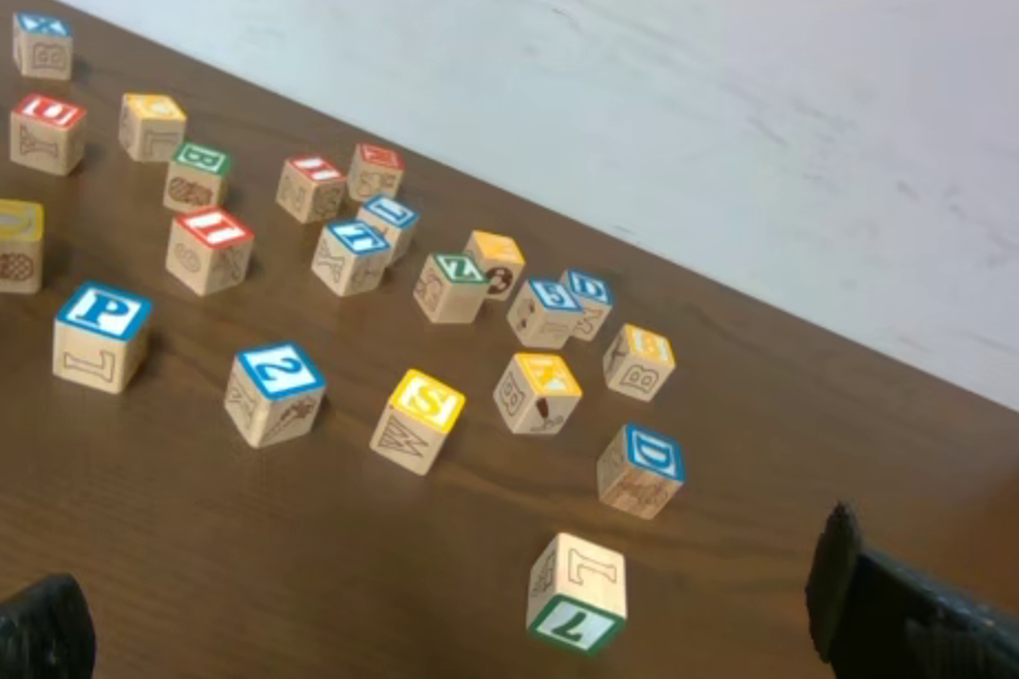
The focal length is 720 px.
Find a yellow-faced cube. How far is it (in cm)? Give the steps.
Pixel: (425, 405)
Edge pixels: (395, 460), (439, 380)
Size in pixels = sqrt((439 - 395)^2 + (460 - 380)^2) = 91 px
True size: about 4.1 cm
Distance from the camera = focal length * true size / size in pixels = 720 * 4.1 / 91 = 32.4 cm
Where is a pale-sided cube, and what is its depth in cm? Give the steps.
Pixel: (578, 598)
Edge pixels: (559, 645), (597, 544)
Size in pixels = sqrt((597 - 559)^2 + (645 - 544)^2) = 108 px
True size: about 4.3 cm
Distance from the camera = focal length * true size / size in pixels = 720 * 4.3 / 108 = 28.7 cm
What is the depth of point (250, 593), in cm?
25.8
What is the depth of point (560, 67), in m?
0.548
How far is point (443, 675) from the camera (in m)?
0.260
